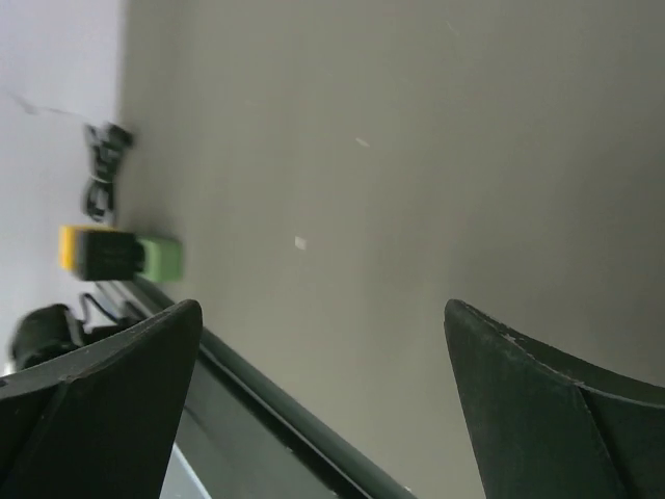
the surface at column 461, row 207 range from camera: 20.1 centimeters.
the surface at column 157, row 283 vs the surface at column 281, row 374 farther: The surface at column 157, row 283.
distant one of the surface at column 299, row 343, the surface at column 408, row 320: The surface at column 299, row 343.
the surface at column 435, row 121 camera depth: 21.2 centimeters.
